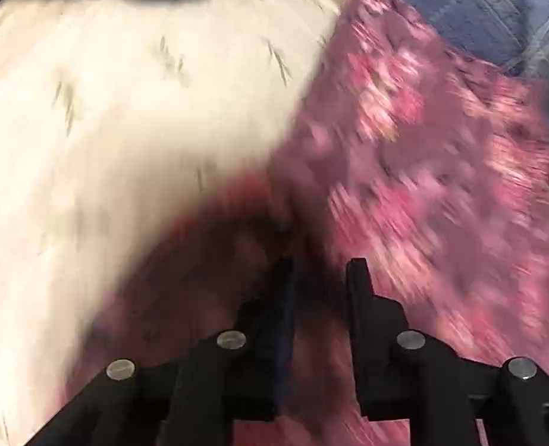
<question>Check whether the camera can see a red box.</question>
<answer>no</answer>
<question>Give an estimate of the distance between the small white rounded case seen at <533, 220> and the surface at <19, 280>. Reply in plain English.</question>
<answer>There isn't a small white rounded case in this view.</answer>
